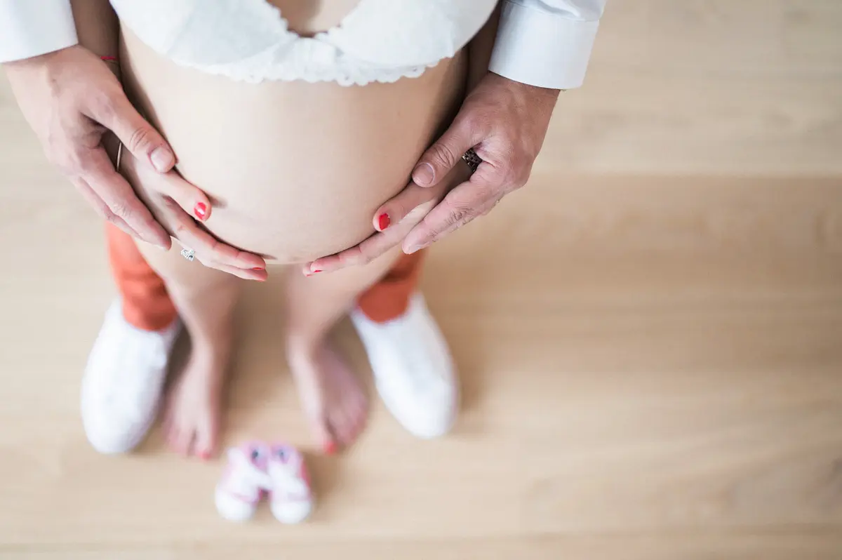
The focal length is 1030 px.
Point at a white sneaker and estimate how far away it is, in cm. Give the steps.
Pixel: (123, 382)
Edges: (107, 453), (121, 302)
Apparent span = sqrt((121 - 107)^2 + (453 - 302)^2) = 152 px
Real span: about 17.9 cm
Depth = focal length * real span / apparent span = 1030 * 17.9 / 152 = 121.3 cm
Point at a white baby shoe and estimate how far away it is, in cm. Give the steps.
Pixel: (243, 481)
Edges: (230, 521), (256, 443)
Apparent span = sqrt((256 - 230)^2 + (521 - 443)^2) = 82 px
Real span: about 9.5 cm
Depth = focal length * real span / apparent span = 1030 * 9.5 / 82 = 119.3 cm
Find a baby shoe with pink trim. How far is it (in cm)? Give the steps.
Pixel: (289, 485)
Edges: (283, 445), (294, 523)
Apparent span = sqrt((294 - 283)^2 + (523 - 445)^2) = 79 px
Real span: about 9.1 cm
Depth = focal length * real span / apparent span = 1030 * 9.1 / 79 = 118.6 cm
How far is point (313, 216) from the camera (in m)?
0.927
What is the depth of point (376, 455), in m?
1.259
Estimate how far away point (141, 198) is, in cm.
95.1
